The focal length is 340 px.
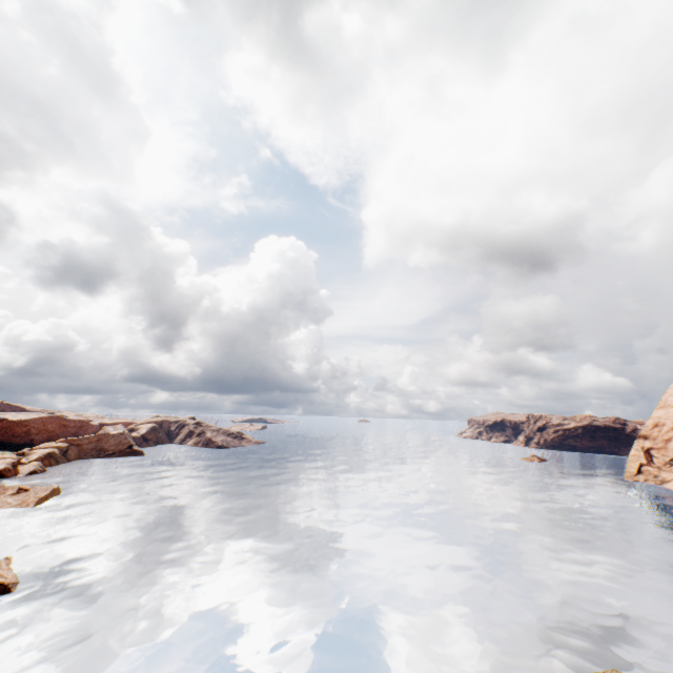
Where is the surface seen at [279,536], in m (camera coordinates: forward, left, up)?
(43.69, 7.44, -26.01)

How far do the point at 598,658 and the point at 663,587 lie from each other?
1735 centimetres

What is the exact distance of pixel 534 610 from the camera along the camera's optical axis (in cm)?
2905

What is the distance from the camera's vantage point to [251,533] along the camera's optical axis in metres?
44.5

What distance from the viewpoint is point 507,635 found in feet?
84.5

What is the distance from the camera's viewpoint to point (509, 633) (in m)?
26.0

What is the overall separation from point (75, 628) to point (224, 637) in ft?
37.7

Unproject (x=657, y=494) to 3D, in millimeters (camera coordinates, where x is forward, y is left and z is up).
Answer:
(71438, -68200, -33598)

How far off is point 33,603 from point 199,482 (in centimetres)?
4532

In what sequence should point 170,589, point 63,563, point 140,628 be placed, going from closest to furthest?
point 140,628 → point 170,589 → point 63,563

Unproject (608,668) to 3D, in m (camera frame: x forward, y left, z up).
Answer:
(22.72, -18.35, -22.40)

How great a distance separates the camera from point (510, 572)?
117 feet

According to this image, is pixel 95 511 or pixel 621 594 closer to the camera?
pixel 621 594

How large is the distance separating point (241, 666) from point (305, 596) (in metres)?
9.08

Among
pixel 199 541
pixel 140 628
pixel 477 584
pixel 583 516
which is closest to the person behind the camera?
pixel 140 628

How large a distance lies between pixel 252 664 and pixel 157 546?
23946mm

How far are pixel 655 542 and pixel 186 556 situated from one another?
60069 mm

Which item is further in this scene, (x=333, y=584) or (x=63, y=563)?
(x=63, y=563)

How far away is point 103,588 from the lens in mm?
30734

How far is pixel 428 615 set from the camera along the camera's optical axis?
27.9 meters

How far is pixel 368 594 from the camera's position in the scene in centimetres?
3080

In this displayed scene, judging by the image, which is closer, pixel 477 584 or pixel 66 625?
pixel 66 625

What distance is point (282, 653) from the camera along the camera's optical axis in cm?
2333
